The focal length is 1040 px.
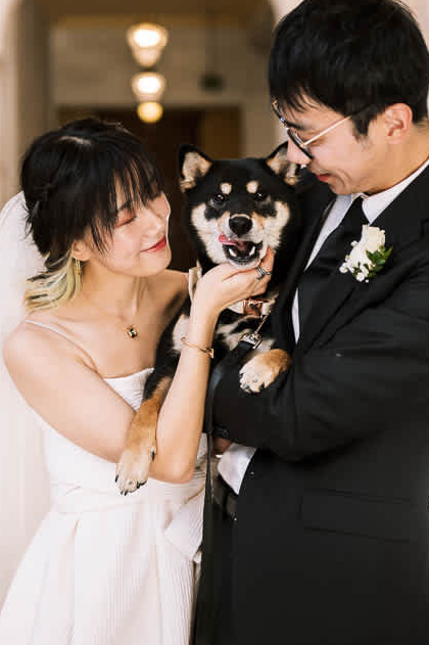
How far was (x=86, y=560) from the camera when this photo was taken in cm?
197

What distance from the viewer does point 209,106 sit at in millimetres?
18956

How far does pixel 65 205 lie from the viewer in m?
1.93

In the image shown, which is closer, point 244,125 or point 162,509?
point 162,509

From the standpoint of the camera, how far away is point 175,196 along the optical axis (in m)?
15.5

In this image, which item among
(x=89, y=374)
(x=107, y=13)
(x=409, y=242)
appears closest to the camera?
(x=409, y=242)

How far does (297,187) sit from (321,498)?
779 mm

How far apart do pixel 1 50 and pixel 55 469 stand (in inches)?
351

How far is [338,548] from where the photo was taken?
1.63m

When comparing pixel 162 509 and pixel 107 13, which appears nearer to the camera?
pixel 162 509

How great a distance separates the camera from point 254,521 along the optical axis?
1709 millimetres

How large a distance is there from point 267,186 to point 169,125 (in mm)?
18515

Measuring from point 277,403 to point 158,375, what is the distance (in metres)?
0.49

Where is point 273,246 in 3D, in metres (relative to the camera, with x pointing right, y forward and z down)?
(0.12, 2.04, -0.15)

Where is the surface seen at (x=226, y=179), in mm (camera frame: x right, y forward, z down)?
(25, 2205, -306)

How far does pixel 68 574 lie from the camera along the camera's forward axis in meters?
1.99

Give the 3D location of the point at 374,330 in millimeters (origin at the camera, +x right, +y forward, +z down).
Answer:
(236, 1539, 12)

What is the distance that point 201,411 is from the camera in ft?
5.81

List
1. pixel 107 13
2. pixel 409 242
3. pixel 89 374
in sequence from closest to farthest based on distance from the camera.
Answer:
pixel 409 242 < pixel 89 374 < pixel 107 13

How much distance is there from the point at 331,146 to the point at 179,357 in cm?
58

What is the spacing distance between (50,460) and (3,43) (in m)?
9.07

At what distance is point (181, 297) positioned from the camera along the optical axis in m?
2.29

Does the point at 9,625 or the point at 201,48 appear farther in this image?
the point at 201,48
